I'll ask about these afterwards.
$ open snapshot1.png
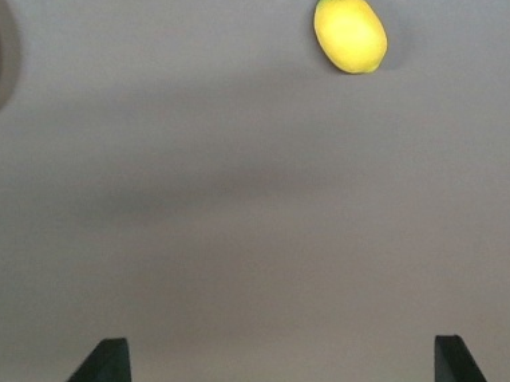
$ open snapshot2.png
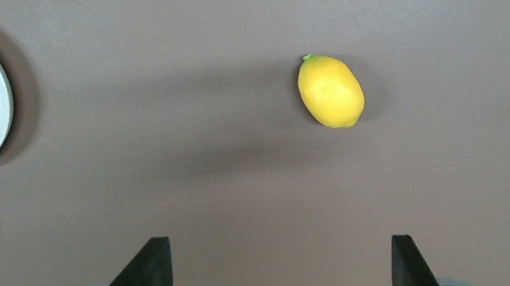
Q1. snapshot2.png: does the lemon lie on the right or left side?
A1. right

